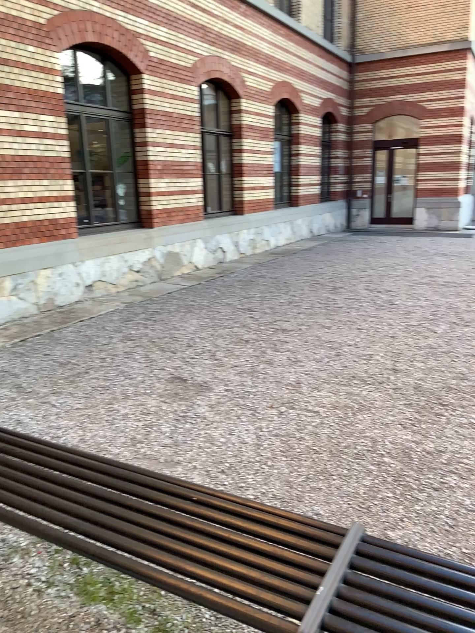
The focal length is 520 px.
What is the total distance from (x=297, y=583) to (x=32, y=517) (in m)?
0.99

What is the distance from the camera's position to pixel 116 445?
3.40m

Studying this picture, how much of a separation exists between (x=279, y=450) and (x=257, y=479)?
37 centimetres

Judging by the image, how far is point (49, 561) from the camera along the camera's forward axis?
2.35m

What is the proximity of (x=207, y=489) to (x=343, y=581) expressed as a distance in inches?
25.6

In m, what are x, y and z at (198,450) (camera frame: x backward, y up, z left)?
(-3.33, -0.89, 0.24)

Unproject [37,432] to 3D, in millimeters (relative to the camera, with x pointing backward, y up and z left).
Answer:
(-3555, -835, 1351)

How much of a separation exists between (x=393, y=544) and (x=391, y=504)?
1.06 metres

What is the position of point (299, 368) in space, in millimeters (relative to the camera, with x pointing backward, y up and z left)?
(-4668, -524, -560)

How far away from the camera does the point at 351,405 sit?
3.90 metres

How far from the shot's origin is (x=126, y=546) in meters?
1.70

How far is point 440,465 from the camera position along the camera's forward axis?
305cm

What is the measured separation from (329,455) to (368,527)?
0.69 metres

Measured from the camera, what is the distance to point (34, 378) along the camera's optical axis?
4543 mm

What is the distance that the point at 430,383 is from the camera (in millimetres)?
4215

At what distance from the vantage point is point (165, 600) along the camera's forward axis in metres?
2.10

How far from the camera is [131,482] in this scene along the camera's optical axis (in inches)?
83.3
